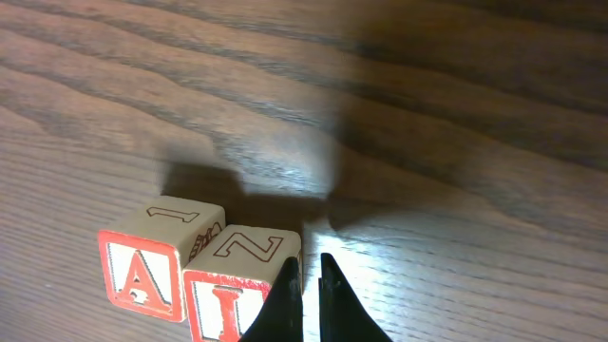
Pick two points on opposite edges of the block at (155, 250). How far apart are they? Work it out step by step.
Physical size ≈ 4.1 cm
Opposite edges: (138, 312), (170, 197)
Size in the image = √((170 − 138)² + (312 − 197)²) = 119 px
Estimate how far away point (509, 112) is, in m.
0.085
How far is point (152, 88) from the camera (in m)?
0.111
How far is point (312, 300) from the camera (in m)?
0.120
